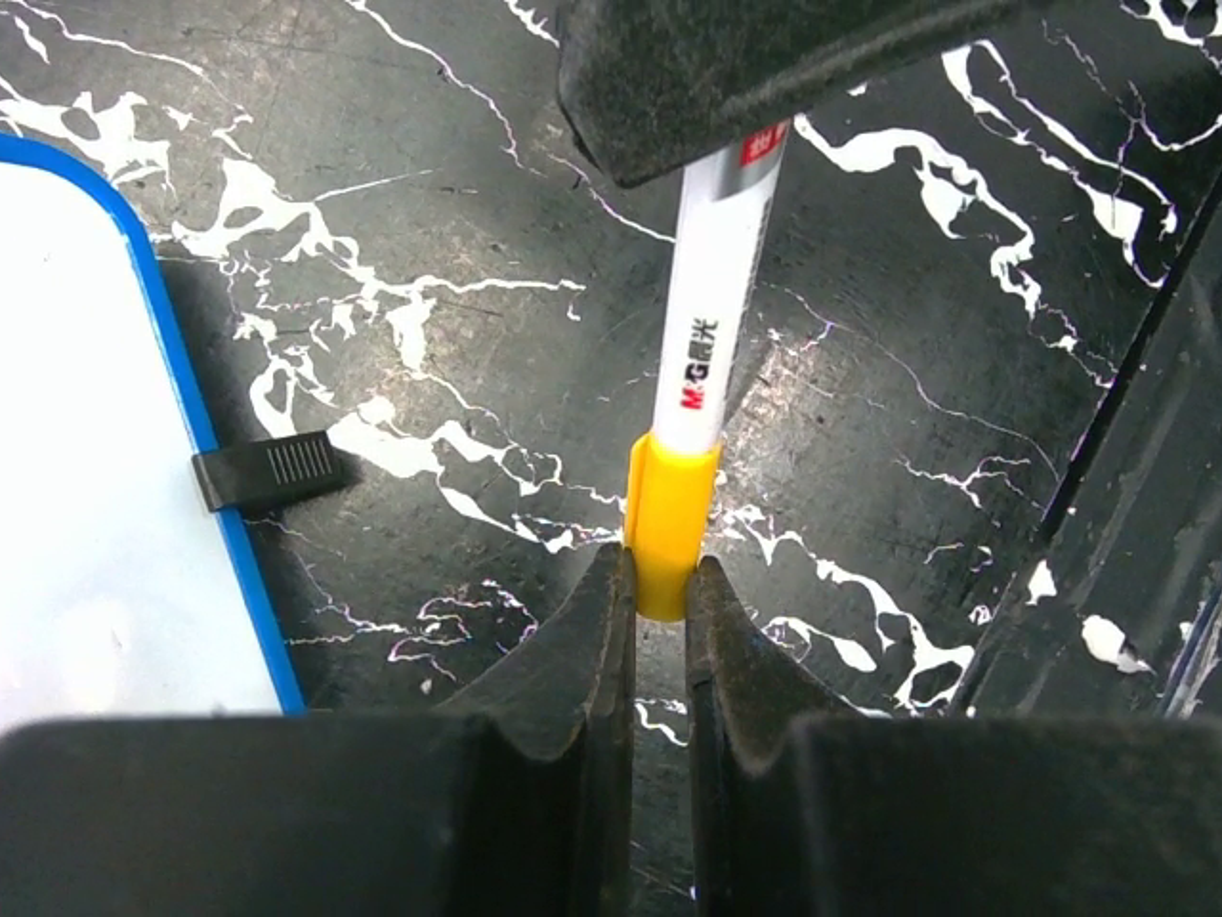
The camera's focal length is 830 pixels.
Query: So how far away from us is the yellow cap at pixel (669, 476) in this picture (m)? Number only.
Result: 0.126
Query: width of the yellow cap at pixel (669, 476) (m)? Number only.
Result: 0.013
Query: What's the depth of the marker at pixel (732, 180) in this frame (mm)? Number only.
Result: 88
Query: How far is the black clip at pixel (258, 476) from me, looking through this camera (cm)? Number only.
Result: 18.1
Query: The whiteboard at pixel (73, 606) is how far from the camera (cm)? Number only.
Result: 15.2
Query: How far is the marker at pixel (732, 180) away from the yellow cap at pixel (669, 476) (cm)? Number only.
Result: 5.0
